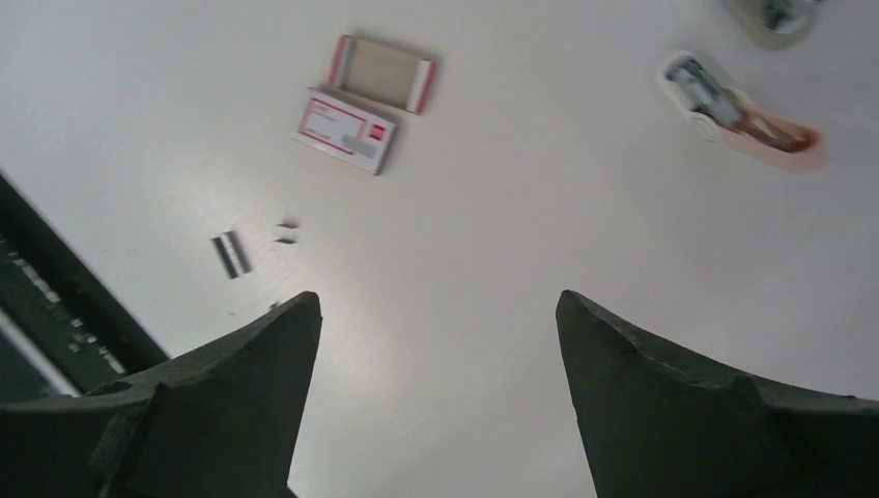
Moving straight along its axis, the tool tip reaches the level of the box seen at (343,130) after 183 mm.
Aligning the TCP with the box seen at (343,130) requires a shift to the left.
